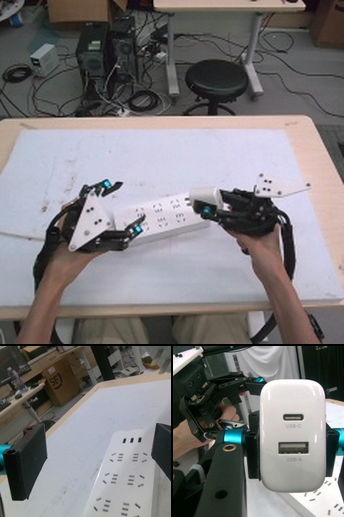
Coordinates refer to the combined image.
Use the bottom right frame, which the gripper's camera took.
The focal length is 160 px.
What is the longest dimension of the charger seen at (293, 434)?
Answer: Roughly 5.7 cm
would the charger seen at (293, 434) be more than 2 cm across
True or false?
Answer: True
How far is the charger seen at (293, 434) from me, looking through this camera?
Answer: Roughly 7.7 cm
